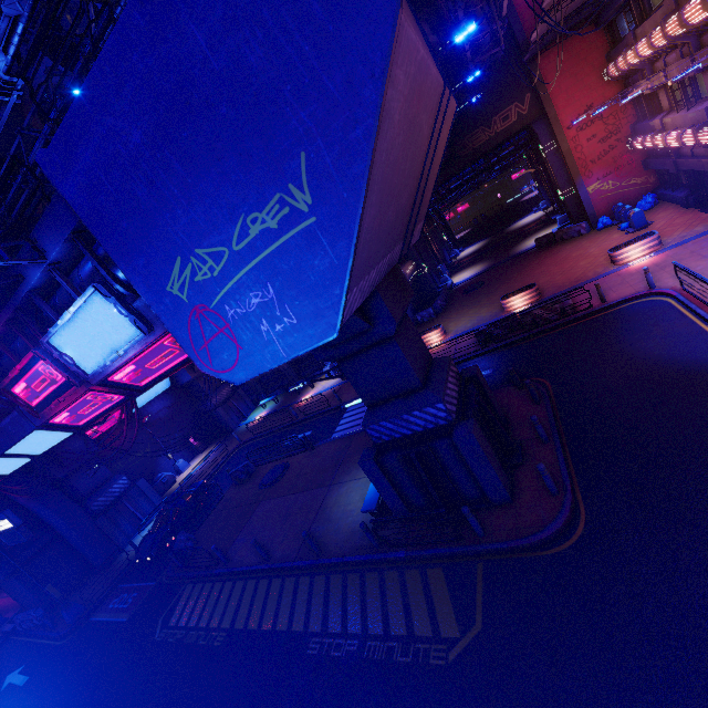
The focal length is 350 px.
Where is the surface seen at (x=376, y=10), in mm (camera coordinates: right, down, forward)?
(290, -4385, 4520)

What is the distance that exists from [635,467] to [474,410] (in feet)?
14.1

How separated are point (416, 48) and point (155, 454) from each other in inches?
1389

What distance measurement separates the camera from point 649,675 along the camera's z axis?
20.3ft

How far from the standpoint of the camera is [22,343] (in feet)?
37.8

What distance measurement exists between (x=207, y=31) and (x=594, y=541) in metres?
12.7

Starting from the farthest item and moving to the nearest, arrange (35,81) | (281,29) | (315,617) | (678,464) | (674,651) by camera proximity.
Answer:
(35,81) → (315,617) → (678,464) → (674,651) → (281,29)

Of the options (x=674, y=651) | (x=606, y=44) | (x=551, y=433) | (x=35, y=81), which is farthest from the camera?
(x=35, y=81)

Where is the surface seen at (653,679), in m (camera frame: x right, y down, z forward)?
(5.17, 5.63, 6.12)

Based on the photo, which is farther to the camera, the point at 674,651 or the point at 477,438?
the point at 477,438

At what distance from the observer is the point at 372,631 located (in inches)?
381

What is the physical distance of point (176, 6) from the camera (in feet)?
17.1

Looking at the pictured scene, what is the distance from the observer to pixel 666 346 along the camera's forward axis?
500 inches

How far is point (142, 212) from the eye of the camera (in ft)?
23.3

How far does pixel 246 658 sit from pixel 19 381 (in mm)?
11455

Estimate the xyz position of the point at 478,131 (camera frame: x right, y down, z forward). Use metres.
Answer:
(9.92, -17.77, 28.22)

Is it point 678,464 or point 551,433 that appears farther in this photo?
point 551,433

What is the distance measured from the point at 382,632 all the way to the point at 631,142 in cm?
3083

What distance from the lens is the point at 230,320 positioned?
765cm

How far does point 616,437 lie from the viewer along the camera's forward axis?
10.6m

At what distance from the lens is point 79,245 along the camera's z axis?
835cm

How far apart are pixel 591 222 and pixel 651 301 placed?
14.6 meters

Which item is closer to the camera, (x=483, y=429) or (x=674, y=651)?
(x=674, y=651)
